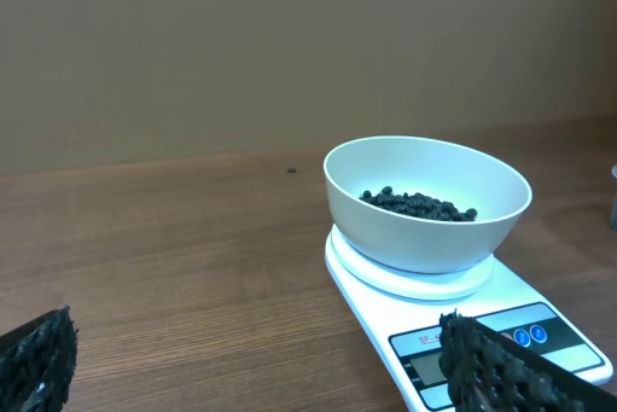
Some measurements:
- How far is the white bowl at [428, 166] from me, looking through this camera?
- 399 mm.
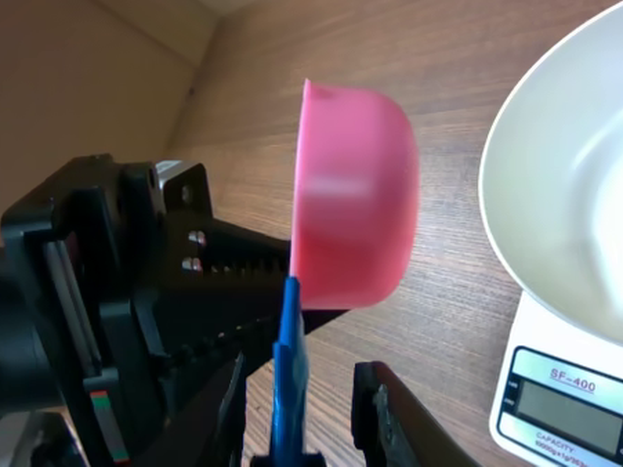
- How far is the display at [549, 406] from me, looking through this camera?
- 252 mm.
